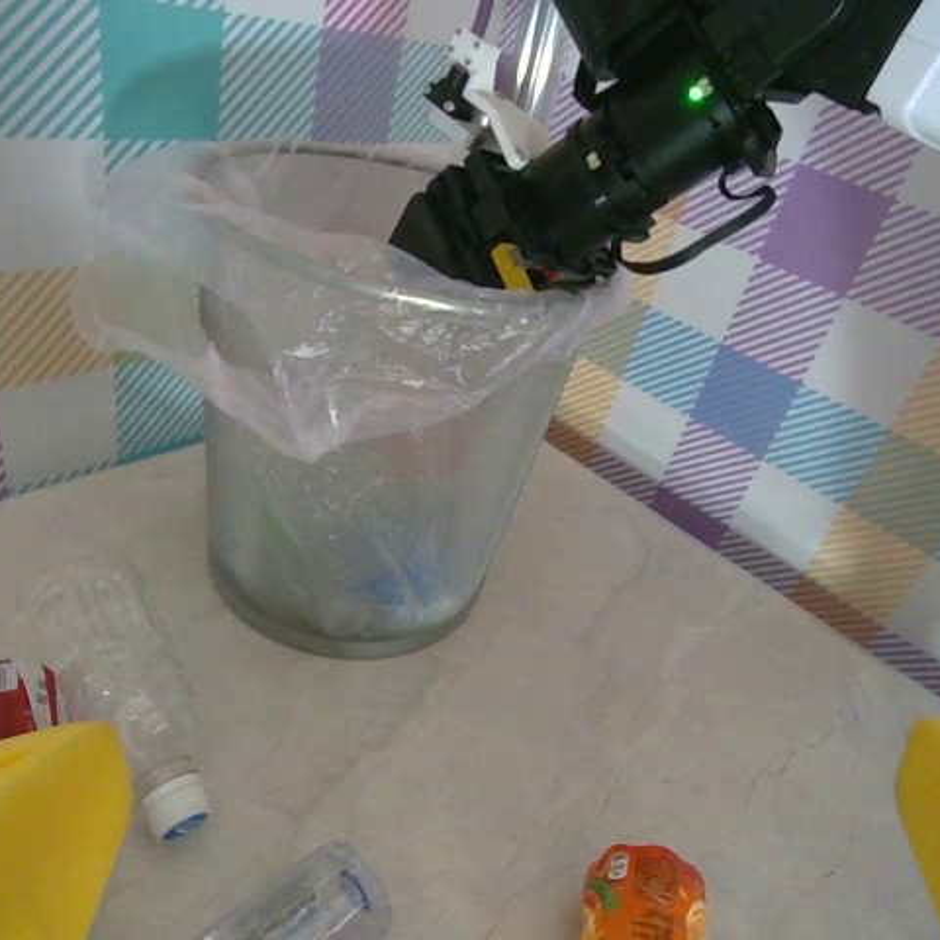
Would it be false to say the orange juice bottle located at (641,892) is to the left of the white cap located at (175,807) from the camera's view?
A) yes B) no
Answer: A)
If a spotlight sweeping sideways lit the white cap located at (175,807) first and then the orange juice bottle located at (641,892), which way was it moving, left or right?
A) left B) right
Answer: B)
